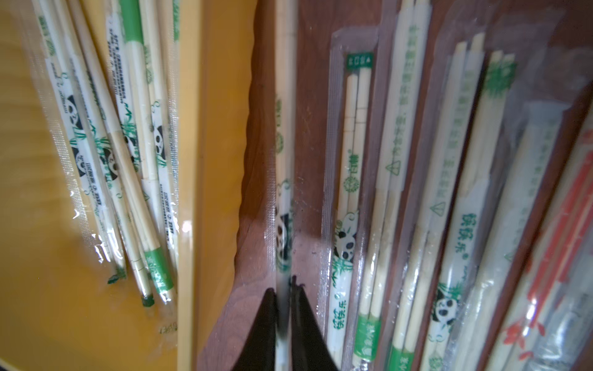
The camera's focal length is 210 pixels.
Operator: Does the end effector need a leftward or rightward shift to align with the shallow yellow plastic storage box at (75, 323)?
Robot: left
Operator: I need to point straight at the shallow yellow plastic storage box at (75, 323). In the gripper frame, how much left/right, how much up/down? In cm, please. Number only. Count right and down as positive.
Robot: [-13.6, 4.5]
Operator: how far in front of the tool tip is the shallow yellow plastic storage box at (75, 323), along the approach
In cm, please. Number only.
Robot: 1.7
